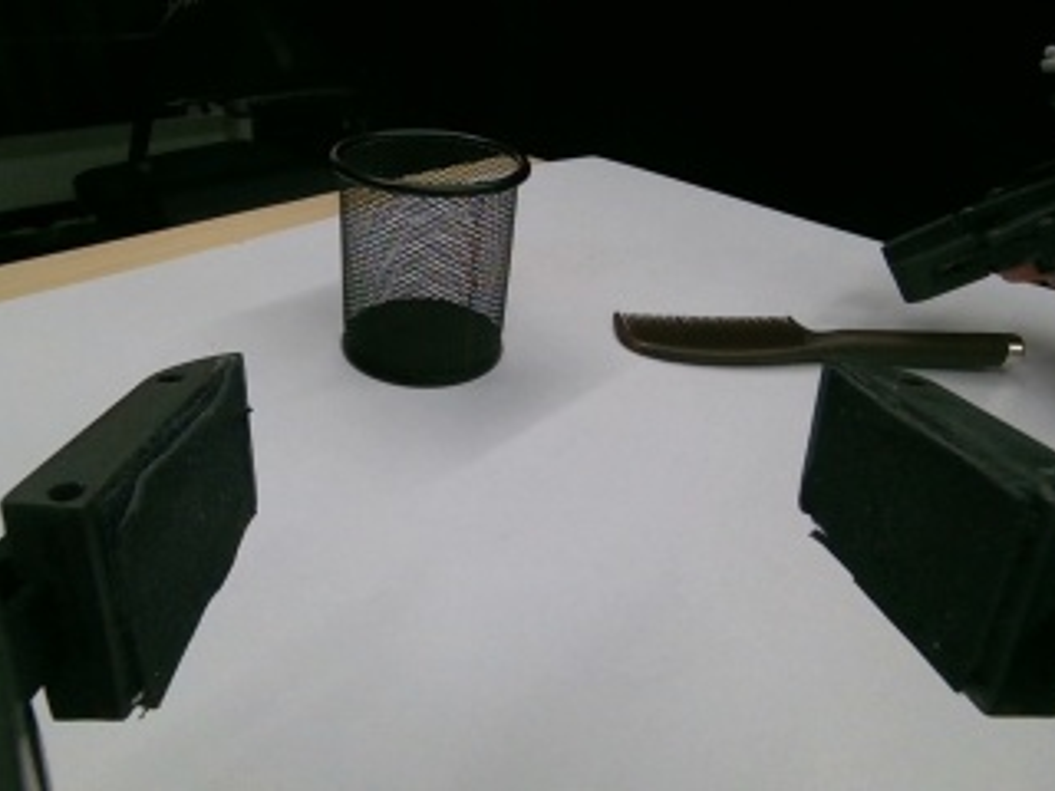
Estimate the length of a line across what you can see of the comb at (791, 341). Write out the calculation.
Real size ≈ 22.3 cm
Edge pixels: (617, 337), (1019, 348)
Apparent size = √((1019 − 617)² + (348 − 337)²) = 402 px
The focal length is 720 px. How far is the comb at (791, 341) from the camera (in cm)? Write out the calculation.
Depth = focal length × real size / apparent size = 720 × 22.3 / 402 = 39.9 cm
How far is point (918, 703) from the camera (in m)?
0.220
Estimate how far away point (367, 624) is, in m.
0.229
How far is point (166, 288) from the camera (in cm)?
41.1
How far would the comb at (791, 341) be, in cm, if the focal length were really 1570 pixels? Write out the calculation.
Depth = focal length × real size / apparent size = 1570 × 22.3 / 402 = 87.1 cm
